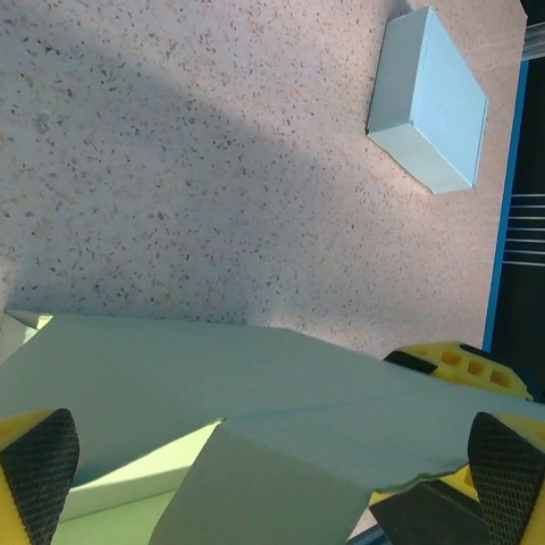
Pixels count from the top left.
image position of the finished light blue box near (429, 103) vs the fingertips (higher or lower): higher
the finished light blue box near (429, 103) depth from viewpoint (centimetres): 36.9
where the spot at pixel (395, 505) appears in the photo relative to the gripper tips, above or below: below
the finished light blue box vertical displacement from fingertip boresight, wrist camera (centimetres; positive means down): -3.1
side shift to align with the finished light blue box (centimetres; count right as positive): +13.1
